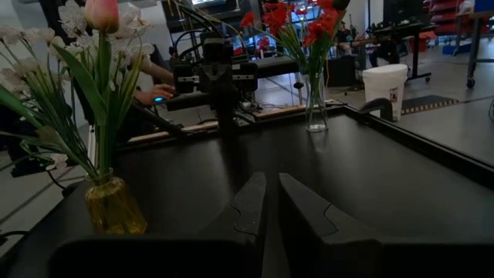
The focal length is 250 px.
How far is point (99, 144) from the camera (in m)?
0.327
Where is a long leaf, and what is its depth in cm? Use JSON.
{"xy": [79, 72], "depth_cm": 27.2}
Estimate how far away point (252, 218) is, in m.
0.066
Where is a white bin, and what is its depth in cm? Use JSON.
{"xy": [384, 78], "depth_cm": 268.8}
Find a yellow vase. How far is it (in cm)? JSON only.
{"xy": [117, 217], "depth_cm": 34.0}
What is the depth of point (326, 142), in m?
0.576
